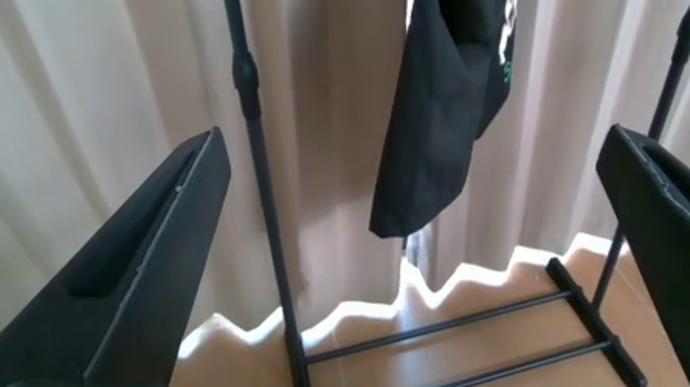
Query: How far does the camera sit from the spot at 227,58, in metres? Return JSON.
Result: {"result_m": 0.860}
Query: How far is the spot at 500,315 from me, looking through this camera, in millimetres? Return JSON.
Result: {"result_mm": 1330}
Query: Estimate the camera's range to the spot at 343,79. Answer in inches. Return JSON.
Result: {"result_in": 37.6}
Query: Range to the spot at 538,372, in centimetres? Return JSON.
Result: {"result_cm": 119.9}
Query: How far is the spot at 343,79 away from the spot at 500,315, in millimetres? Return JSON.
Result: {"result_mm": 773}
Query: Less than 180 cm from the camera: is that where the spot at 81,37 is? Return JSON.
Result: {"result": true}
